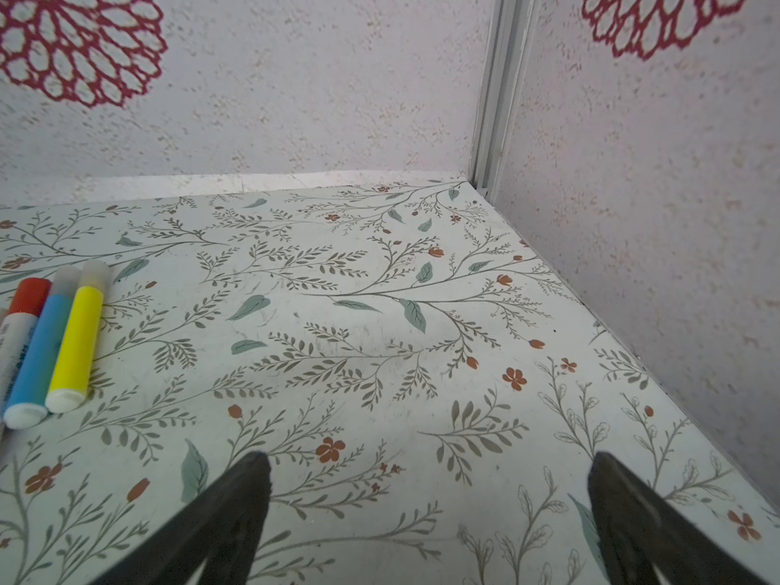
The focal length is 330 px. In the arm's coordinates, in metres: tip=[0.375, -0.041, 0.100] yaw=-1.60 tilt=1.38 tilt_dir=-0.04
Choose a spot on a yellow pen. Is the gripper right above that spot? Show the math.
Yellow pen: at (68, 391)
Where the gripper would land: (416, 568)
Gap right in the image ≈ -0.199 m
Gap up in the image ≈ 0.068 m
Image right, in the arm's axes = (cos(yaw), sin(yaw)) = (cos(-1.60), sin(-1.60)) = (-0.029, -1.000)
Image up, in the arm's axes = (-sin(yaw), cos(yaw)) = (1.000, -0.029)
Move = gap right × image right + gap up × image up = -0.199 × (-0.029, -1.000) + 0.068 × (1.000, -0.029) = (0.074, 0.197) m
New position = tip + move = (0.375, -0.041) + (0.074, 0.197) = (0.449, 0.156) m
Distance to move = √(0.074² + 0.197²) = 0.210 m
Lined up (within 0.02 m)? 0.210 ≥ 0.02, so no
